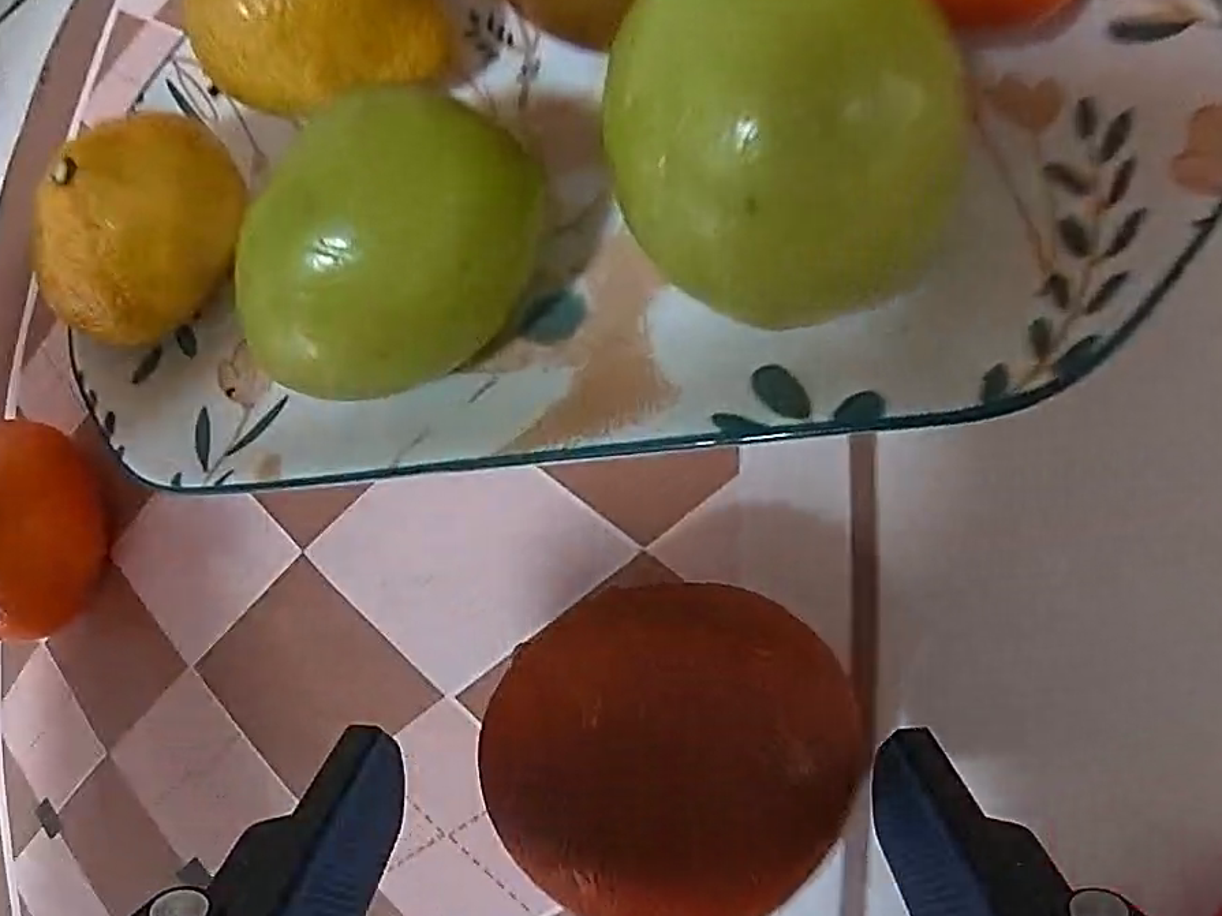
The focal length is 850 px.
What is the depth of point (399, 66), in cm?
15.3
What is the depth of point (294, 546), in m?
0.184
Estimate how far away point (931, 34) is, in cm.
9.4
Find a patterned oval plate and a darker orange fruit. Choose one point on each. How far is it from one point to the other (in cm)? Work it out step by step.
Patterned oval plate: at (1114, 127), depth ~ 11.7 cm
Darker orange fruit: at (675, 750), depth ~ 9.8 cm
Difference across the image ~ 12.3 cm
Depth difference = 11.7 - 9.8 = 1.9 cm
Distance = sqrt(difference across the image**2 + depth difference**2) = sqrt(12.3**2 + 1.9**2) = 12.4 cm
